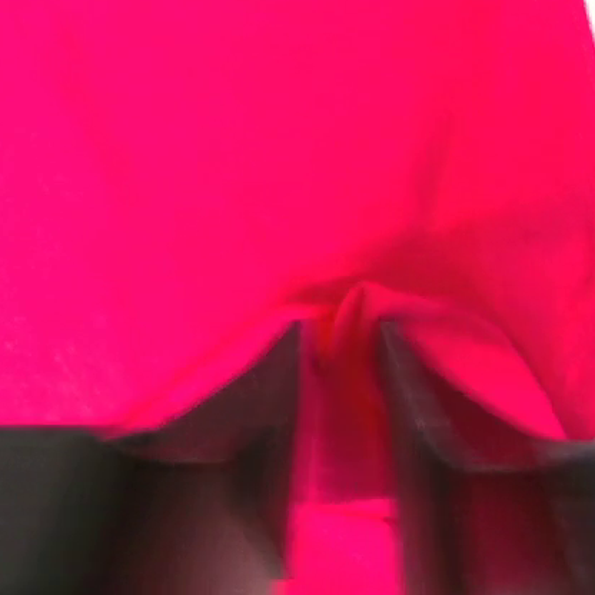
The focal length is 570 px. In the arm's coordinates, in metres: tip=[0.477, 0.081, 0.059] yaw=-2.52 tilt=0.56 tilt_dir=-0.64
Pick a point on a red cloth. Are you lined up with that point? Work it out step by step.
Red cloth: at (173, 132)
Going straight down, the gripper lands at: (366, 272)
Offset right in the image ≈ -0.062 m
Offset up in the image ≈ 0.046 m
Image right, in the arm's axes = (cos(yaw), sin(yaw)) = (cos(-2.52), sin(-2.52)) = (-0.813, -0.582)
Image up, in the arm's axes = (-sin(yaw), cos(yaw)) = (0.582, -0.813)
Move = offset right * image right + offset up * image up = -0.062 * (-0.813, -0.582) + 0.046 * (0.582, -0.813) = (0.077, -0.001) m
New position = tip + move = (0.477, 0.081) + (0.077, -0.001) = (0.554, 0.080) m
Length of the move = sqrt(0.077^2 + (-0.001)^2) = 0.077 m
Lined up (within 0.02 m)? 0.077 >= 0.02, so no
